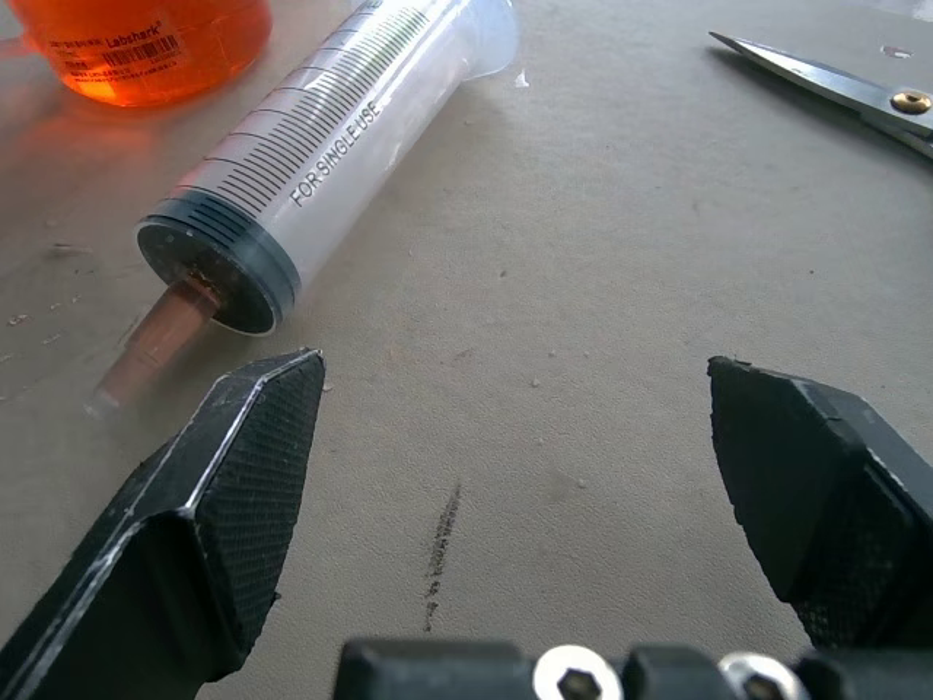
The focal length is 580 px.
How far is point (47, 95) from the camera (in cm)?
21.8
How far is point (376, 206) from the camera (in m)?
0.18
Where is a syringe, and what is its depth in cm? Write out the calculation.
Position in the image: (251, 225)
Endpoints: (234, 130), (341, 237)
Size in the image = √((341 - 234)² + (237 - 130)²) = 151 px
True size ≈ 3.8 cm
Depth = focal length × true size / size in the image = 580 × 3.8 / 151 = 14.6 cm
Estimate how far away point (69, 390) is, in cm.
14.3
